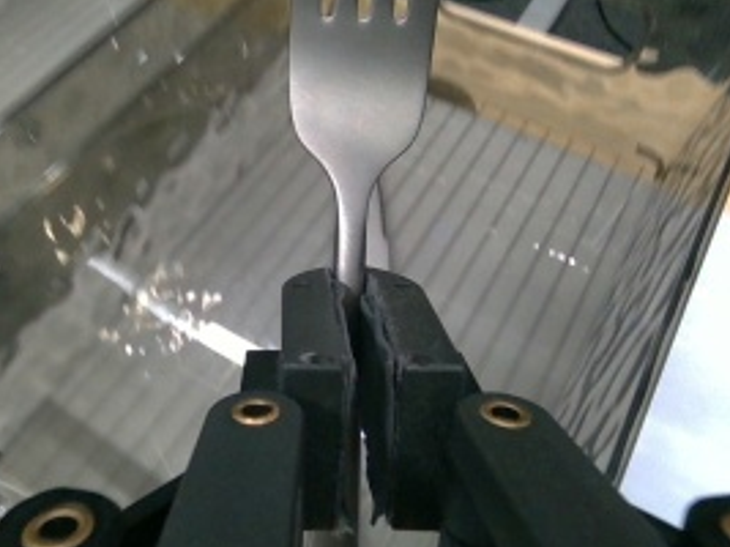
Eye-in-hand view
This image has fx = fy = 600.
pixel (88,304) or pixel (561,42) in front - pixel (88,304)
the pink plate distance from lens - no pink plate visible
nearer item, pixel (28,485) vs the fork - the fork
